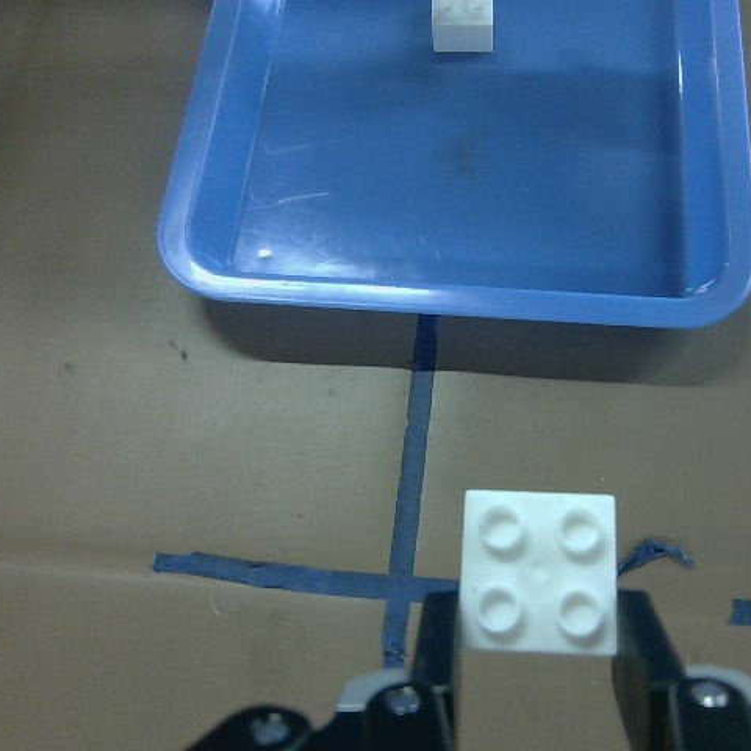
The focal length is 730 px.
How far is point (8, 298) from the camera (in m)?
0.342
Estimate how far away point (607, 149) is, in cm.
37.1
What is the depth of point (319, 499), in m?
0.308
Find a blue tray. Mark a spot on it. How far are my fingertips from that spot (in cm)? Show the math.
Where the fingertips would meet: pixel (535, 637), depth ≈ 16.0 cm
Blue tray: pixel (560, 176), depth ≈ 36.5 cm
Forward = object depth - fingertip depth = 36.5 - 16.0 = 20.5 cm
Right of the fingertips ≈ 2.8 cm
Down from the fingertips ≈ -15.8 cm
Distance = √(forward² + right² + down²) = √(20.5² + 2.8² + (-15.8)²) = 26.0 cm
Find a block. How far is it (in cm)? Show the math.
Pixel: (538, 562)
Edges: (536, 651), (542, 493)
Span in pixels = √((542 - 536)² + (651 - 493)²) = 158 px
True span ≈ 3.1 cm
Depth = focal length · true span / span in pixels = 730 · 3.1 / 158 = 14.3 cm
